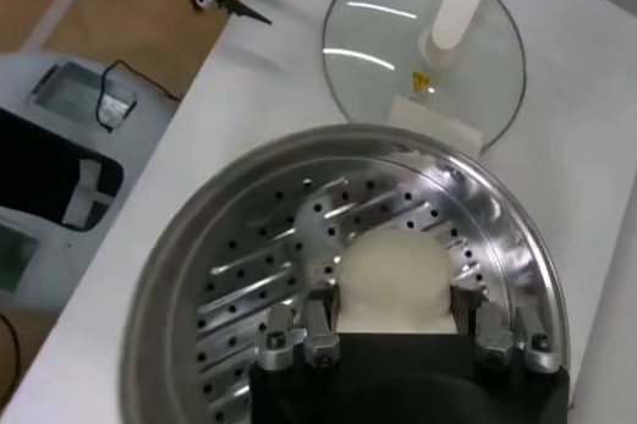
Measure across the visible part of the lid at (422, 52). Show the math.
Actual span ≈ 28.7 cm
Endpoints: (324, 33), (524, 72)
Apparent span = √((524 - 324)² + (72 - 33)²) = 204 px
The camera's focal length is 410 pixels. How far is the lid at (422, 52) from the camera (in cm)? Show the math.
Distance from the camera = focal length × actual span / apparent span = 410 × 28.7 / 204 = 57.7 cm
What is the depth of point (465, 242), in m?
0.36
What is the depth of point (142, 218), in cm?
45.1
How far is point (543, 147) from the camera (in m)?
0.57
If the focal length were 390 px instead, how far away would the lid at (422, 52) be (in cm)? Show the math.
Distance from the camera = focal length × actual span / apparent span = 390 × 28.7 / 204 = 54.9 cm
